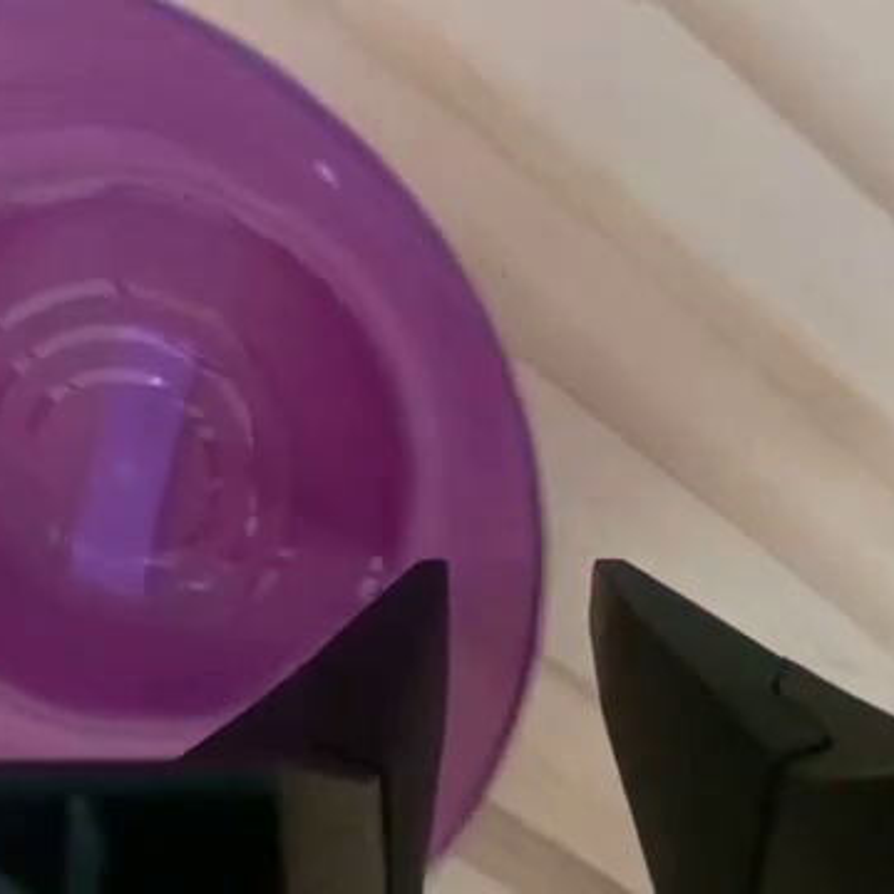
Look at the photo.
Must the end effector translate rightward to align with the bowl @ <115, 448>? no
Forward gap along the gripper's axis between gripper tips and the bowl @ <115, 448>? approximately 21 mm
